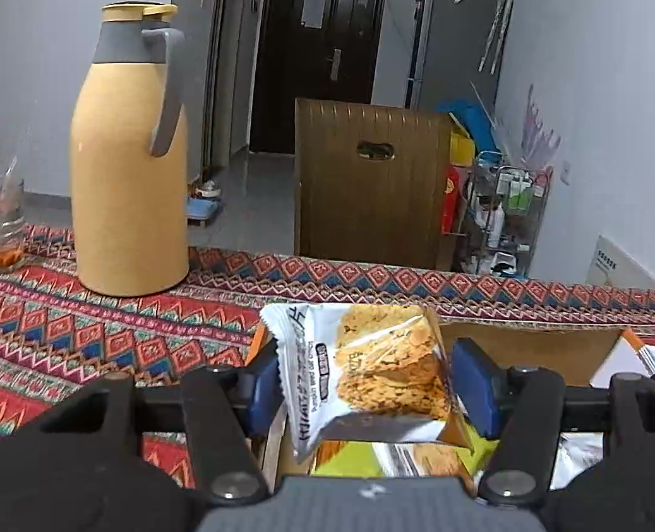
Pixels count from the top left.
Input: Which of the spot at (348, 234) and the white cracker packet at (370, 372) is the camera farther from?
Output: Probably the spot at (348, 234).
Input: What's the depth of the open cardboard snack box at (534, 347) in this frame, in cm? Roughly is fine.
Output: Approximately 38 cm.
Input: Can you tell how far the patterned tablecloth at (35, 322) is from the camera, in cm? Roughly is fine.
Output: About 42 cm from the camera.
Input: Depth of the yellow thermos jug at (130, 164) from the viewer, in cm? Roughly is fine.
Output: About 44 cm.
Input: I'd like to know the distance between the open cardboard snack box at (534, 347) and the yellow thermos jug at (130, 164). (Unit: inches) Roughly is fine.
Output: Looks like 17 in.
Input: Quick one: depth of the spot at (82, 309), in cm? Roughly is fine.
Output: That's 45 cm.
